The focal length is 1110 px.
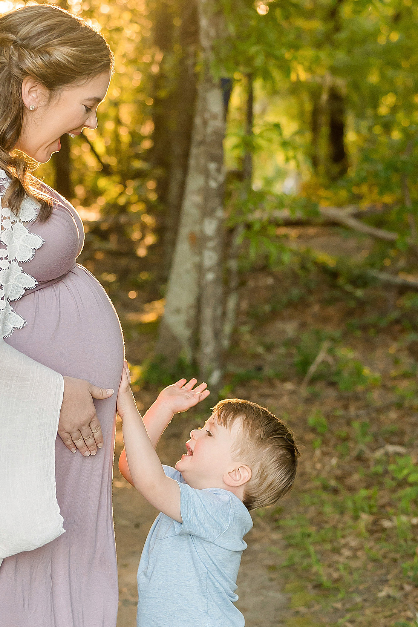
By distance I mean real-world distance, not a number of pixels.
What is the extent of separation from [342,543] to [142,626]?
324cm

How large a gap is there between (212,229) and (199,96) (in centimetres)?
100

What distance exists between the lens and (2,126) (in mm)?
2864

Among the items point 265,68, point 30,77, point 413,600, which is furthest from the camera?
point 265,68

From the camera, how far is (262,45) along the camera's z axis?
7874 mm

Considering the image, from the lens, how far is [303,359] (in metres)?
9.13

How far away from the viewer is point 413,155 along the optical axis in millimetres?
9472

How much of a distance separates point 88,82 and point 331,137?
14717 millimetres

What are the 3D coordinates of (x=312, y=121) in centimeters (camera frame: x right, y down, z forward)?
(174, -321, 1938)

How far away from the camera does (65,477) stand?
2914mm

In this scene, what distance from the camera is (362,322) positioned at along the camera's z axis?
1044cm

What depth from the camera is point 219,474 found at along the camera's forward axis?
3.01m

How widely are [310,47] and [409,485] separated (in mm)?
4963

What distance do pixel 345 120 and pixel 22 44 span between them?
16131mm

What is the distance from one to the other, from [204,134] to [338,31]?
6.13 m

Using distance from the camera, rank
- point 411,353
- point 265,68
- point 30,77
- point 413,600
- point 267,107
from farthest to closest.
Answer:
point 267,107, point 411,353, point 265,68, point 413,600, point 30,77

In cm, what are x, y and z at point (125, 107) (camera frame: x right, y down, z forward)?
(-127, -308, 1705)

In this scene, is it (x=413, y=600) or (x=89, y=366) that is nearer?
(x=89, y=366)

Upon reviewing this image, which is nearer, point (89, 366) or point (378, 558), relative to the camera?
point (89, 366)

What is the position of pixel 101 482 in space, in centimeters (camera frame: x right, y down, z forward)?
(-29, 46, 297)

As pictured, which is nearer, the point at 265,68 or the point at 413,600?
the point at 413,600

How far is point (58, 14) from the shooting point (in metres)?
2.89

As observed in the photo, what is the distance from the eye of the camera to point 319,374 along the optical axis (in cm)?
907
